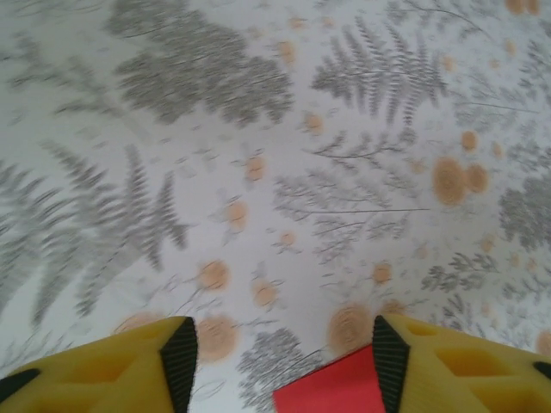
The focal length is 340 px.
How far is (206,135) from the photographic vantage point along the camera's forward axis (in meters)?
0.22

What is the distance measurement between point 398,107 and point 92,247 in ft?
0.87

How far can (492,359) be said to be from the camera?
6.5 centimetres

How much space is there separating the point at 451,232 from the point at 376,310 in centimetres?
11.2

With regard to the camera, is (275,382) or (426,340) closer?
(426,340)

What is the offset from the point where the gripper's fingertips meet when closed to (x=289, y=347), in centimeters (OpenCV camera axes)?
(0.6, 6.4, 14.1)

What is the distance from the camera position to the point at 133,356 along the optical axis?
0.225 feet

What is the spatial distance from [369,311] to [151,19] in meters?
0.26

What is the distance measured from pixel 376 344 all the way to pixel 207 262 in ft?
0.48

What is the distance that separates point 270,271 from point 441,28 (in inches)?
11.89

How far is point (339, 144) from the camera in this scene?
27.0 centimetres

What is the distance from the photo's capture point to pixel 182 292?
0.682 feet

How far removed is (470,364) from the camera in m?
0.07

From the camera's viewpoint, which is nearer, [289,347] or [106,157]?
[106,157]

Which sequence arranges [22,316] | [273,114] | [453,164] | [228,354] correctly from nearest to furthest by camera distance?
[22,316], [228,354], [273,114], [453,164]

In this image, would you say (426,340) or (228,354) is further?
(228,354)

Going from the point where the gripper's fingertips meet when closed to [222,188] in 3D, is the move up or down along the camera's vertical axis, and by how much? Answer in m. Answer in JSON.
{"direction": "up", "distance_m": 0.047}

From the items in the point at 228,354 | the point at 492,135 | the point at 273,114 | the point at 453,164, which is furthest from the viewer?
the point at 492,135

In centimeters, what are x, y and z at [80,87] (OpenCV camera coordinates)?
(-11.6, -7.0, 19.5)

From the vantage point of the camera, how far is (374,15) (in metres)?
0.30

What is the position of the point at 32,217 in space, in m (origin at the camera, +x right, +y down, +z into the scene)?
(-0.133, 0.006, 0.179)

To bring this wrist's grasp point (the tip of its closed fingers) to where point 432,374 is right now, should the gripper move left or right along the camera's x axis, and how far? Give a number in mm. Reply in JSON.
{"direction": "right", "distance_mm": 26}

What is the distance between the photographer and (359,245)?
0.879 ft

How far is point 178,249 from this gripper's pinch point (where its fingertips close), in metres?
0.13

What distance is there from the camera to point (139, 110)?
208mm

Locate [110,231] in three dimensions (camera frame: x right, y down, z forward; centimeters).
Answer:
(-9.8, 1.4, 19.5)

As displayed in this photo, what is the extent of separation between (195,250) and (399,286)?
173 mm
